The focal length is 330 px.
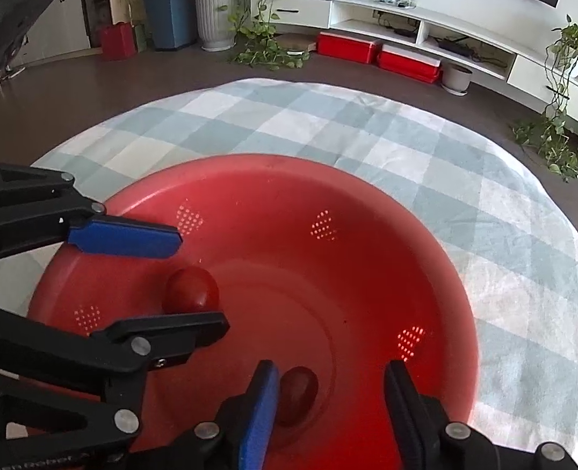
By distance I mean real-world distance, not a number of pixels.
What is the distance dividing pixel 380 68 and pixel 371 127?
1738 millimetres

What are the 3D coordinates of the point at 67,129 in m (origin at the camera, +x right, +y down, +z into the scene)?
(-1.210, -0.614, 1.434)

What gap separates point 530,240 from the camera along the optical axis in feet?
0.721

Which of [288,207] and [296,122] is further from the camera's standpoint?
[296,122]

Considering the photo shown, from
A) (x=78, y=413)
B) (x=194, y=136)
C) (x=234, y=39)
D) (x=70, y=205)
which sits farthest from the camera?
(x=234, y=39)

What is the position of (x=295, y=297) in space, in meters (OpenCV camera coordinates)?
(0.003, 0.035, 0.182)

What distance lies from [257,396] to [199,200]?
0.122 metres

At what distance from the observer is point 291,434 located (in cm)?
13.1

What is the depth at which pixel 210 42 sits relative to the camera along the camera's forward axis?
6.268 ft

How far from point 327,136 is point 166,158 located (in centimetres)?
14.9

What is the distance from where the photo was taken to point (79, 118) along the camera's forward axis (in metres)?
1.503

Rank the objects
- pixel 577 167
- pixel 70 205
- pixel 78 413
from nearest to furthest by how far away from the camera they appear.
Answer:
pixel 78 413 → pixel 70 205 → pixel 577 167

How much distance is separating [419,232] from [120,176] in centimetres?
25.0

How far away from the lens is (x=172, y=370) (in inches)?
6.06

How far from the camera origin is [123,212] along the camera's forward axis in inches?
6.30

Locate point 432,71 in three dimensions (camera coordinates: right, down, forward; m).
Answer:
(0.759, -0.954, 1.564)

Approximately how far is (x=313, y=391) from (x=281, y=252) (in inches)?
3.29

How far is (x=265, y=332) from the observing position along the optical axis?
0.170 m

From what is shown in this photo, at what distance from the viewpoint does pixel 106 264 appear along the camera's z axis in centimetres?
15.4

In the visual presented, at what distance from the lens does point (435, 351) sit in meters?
0.115

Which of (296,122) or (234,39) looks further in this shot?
(234,39)

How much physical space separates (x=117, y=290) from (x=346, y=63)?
1967mm

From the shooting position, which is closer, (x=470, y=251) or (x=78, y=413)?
(x=78, y=413)
